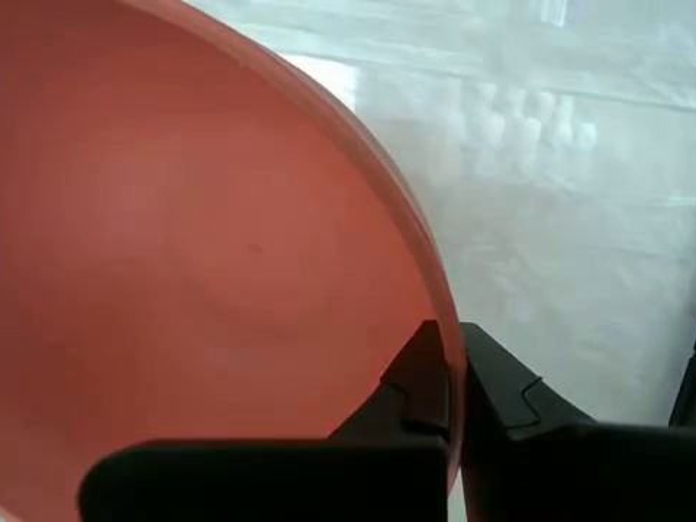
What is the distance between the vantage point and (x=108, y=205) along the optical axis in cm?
14.2

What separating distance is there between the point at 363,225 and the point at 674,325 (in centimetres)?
15.7

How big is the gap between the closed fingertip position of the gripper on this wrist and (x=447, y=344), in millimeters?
22

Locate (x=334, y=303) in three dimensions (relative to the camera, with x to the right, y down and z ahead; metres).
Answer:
(-0.004, 0.012, 0.135)

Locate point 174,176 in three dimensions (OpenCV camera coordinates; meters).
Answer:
(-0.048, -0.024, 0.136)

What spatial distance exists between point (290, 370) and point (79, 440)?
0.066m

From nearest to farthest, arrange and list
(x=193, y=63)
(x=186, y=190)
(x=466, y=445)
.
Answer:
(x=466, y=445) → (x=193, y=63) → (x=186, y=190)

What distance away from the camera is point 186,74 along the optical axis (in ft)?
0.375

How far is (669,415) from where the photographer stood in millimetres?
198

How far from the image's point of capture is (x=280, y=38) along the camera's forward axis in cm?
19.0

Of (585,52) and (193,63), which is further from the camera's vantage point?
(585,52)

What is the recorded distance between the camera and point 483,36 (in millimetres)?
180

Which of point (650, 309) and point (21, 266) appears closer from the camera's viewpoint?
point (21, 266)

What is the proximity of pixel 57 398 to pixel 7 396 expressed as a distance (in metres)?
0.013

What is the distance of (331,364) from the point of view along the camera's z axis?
138mm

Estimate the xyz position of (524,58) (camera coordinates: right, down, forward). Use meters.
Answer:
(0.070, -0.080, 0.180)

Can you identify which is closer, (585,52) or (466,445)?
(466,445)

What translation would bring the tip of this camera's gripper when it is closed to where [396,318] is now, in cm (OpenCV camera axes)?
(-0.8, -0.4, 1.3)

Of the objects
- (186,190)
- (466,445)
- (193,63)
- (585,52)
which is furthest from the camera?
(585,52)

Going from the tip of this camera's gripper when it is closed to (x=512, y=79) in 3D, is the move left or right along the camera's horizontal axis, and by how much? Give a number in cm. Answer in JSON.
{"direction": "right", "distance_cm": 4.5}

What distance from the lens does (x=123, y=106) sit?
124 mm

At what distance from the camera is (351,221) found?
0.403 feet

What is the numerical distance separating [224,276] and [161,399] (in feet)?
0.141

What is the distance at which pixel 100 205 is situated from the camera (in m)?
0.142

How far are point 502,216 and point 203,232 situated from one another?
0.118 metres

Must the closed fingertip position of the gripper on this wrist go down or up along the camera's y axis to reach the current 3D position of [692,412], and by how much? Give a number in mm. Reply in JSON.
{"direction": "down", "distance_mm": 47}

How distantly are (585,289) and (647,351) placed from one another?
4.0 centimetres
